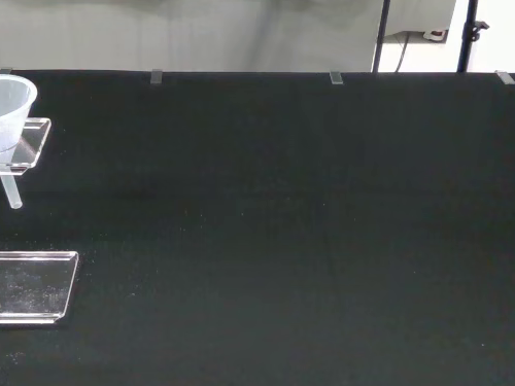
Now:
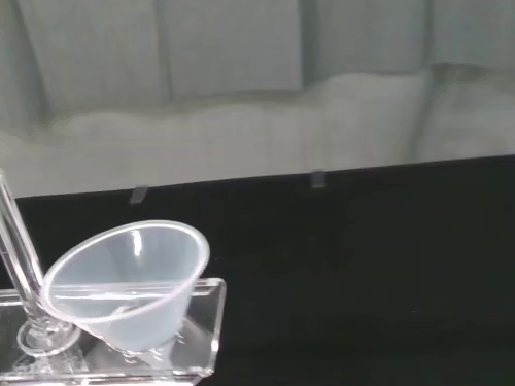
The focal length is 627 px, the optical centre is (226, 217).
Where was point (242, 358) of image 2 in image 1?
[76, 197]
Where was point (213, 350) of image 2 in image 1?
[37, 156]
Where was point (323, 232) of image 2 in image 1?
[153, 116]
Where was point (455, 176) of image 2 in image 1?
[260, 83]
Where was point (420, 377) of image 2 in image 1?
[197, 212]
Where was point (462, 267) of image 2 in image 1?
[246, 146]
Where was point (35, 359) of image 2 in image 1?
out of view
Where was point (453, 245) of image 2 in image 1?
[244, 131]
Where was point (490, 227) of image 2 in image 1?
[273, 121]
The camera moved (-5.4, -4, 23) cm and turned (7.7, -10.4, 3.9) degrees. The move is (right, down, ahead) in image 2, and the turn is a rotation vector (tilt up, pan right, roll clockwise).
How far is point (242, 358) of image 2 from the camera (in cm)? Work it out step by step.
Same point in image 1: (76, 197)
Lens distortion: small
Without the rotation = (76, 197) rotated by (-7.7, 10.4, -3.9) degrees = (194, 287)
Disparity in y = 287 - 358 = -71 px
Pixels from centre = 287 - 217 = 70 px
Depth = (focal length · move down - pixels from centre · move ahead) / disparity = (627 · (-4) - 70 · 23) / (-71) = (-2508 - 1610) / (-71) = -4118 / (-71) = 58.0 cm
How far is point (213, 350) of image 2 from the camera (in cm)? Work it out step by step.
Same point in image 1: (37, 156)
Lens distortion: small
Without the rotation = (37, 156) rotated by (-7.7, 10.4, -3.9) degrees = (156, 250)
Disparity in y = 250 - 350 = -100 px
Pixels from centre = 250 - 217 = 33 px
Depth = (focal length · move down - pixels from centre · move ahead) / disparity = (627 · (-4) - 33 · 23) / (-100) = (-2508 - 759) / (-100) = -3267 / (-100) = 32.7 cm
